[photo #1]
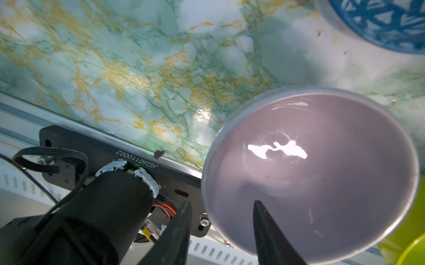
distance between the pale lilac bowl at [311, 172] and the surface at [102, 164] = 20.6 centimeters.
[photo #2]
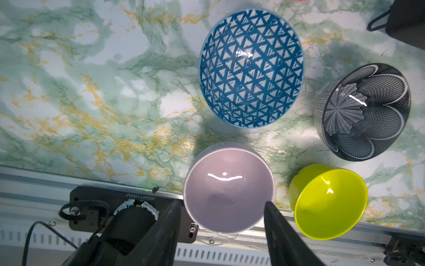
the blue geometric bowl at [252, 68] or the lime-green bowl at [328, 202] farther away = The lime-green bowl.
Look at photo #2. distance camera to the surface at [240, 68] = 20.6 centimeters.
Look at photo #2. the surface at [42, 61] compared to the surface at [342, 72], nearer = The surface at [42, 61].
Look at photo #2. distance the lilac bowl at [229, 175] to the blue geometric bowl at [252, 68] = 16.0 centimeters.
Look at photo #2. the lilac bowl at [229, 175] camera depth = 25.0 centimeters.
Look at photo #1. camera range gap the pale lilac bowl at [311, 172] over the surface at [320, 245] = 2.6 centimeters.
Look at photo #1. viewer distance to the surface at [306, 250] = 10.7 centimeters.
